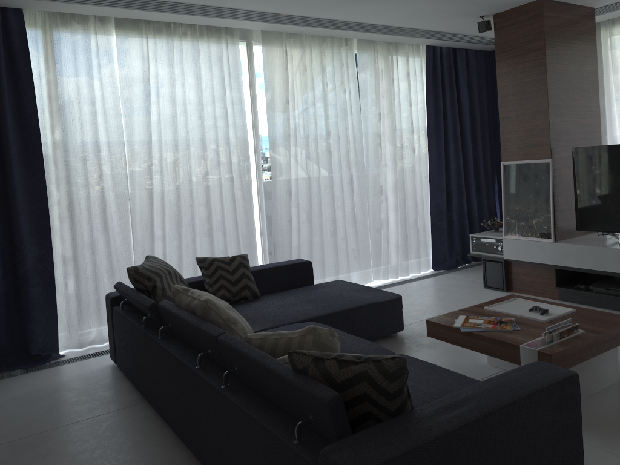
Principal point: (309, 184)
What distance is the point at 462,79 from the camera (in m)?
6.33

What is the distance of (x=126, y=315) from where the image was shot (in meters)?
3.33

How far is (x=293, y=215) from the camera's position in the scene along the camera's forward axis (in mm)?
5122

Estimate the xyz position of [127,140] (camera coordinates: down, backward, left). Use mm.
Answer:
(-360, -4312, 1472)

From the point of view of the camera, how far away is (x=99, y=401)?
313 cm

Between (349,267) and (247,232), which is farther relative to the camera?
(349,267)

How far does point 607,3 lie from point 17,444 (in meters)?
5.48

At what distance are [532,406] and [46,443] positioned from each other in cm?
230

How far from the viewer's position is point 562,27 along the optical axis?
4.61 m

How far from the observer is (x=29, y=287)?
3848mm

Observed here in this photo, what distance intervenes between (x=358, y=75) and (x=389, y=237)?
179 centimetres

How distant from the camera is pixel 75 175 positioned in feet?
13.6

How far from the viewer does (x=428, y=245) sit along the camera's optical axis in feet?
20.1

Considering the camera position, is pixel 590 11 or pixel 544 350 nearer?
pixel 544 350

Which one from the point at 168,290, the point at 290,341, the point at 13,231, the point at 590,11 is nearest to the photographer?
the point at 290,341

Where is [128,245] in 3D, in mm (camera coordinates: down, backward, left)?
(489, -4305, 1465)

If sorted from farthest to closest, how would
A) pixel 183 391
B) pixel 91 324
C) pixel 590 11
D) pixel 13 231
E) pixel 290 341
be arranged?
pixel 590 11
pixel 91 324
pixel 13 231
pixel 183 391
pixel 290 341

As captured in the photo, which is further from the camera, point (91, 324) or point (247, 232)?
point (247, 232)

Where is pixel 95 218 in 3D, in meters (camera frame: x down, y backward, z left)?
(0.26, -4.20, 1.69)

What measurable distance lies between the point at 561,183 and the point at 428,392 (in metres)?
3.04

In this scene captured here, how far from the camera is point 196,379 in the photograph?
2278 mm

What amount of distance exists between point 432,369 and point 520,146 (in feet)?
9.43

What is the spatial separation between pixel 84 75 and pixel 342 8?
6.94ft
